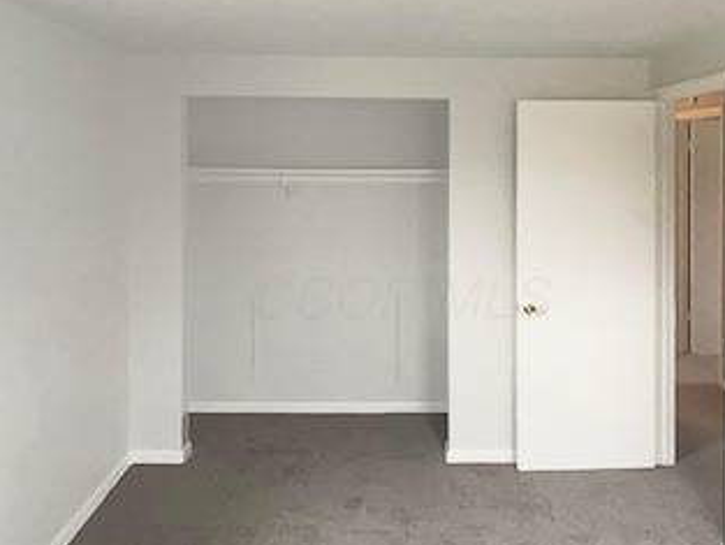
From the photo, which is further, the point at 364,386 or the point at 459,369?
the point at 364,386

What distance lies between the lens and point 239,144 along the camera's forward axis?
6125mm

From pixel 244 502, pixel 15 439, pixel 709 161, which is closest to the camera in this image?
pixel 15 439

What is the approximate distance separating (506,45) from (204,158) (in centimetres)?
240

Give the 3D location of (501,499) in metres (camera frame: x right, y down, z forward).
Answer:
(0.67, 1.09, 4.50)

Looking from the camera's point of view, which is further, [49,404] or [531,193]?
[531,193]

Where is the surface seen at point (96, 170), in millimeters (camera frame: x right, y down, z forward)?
(-1218, -466, 4438)

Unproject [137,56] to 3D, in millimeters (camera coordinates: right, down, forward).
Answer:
(-1136, -1092, 4916)

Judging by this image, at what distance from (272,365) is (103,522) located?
2.14 m

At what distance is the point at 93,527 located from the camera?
13.7ft

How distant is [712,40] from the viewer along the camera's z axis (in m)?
3.99

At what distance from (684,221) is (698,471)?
2.94m

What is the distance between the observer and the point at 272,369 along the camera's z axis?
20.5 feet

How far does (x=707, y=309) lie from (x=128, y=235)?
464cm

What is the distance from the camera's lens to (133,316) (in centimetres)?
507

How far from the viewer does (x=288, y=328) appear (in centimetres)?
622

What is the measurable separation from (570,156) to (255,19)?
6.07 feet

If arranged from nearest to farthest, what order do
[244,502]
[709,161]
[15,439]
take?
[15,439] < [244,502] < [709,161]

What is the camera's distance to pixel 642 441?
16.1 ft

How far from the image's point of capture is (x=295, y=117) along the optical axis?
6.11 metres

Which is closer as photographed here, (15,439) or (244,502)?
(15,439)

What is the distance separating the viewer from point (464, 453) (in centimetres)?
512

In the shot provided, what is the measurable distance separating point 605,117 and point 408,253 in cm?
182
